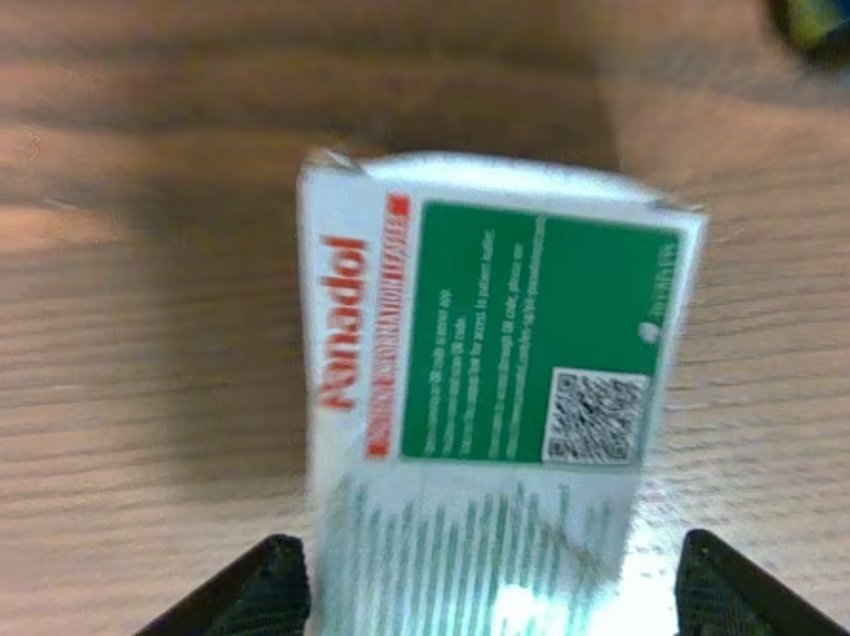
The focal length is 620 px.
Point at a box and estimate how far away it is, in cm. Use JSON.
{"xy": [499, 268], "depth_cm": 7.8}
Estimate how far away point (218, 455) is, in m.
0.118
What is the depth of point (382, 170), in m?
0.076
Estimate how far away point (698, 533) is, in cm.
9.0
